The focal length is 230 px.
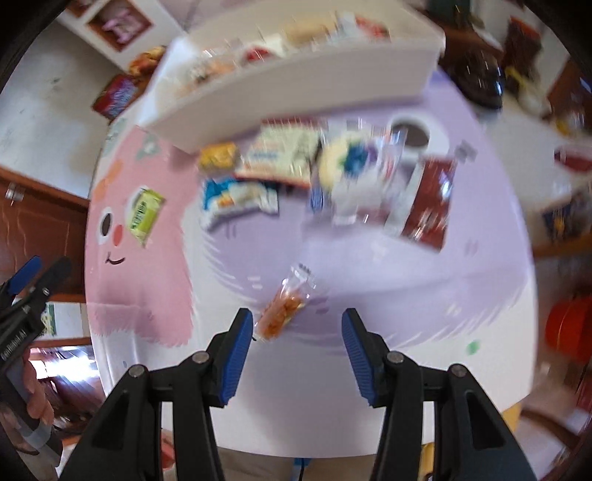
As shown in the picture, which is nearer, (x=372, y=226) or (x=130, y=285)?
(x=372, y=226)

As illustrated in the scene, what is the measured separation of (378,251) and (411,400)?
0.135 m

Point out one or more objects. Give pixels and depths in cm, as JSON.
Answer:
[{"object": "white bin", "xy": [296, 85], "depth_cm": 15.8}, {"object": "green packet", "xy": [143, 213], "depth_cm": 23.3}]

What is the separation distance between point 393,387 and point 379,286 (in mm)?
114

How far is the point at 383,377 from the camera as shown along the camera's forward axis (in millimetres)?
70

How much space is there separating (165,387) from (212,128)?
0.228m

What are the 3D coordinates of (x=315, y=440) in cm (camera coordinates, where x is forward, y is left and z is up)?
(16.3, -1.8, -17.9)

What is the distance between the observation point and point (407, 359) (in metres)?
0.073

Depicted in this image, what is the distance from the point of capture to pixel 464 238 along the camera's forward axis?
0.508ft

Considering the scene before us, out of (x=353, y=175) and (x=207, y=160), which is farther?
(x=207, y=160)

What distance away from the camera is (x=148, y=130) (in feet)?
0.548

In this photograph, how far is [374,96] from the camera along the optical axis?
0.177 meters

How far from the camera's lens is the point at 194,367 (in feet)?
0.229

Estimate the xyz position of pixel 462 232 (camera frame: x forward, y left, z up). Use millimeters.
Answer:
(156, -142, 19)

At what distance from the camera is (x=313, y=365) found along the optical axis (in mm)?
176

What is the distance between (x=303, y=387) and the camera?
17.5 cm

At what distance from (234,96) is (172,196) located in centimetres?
14.4
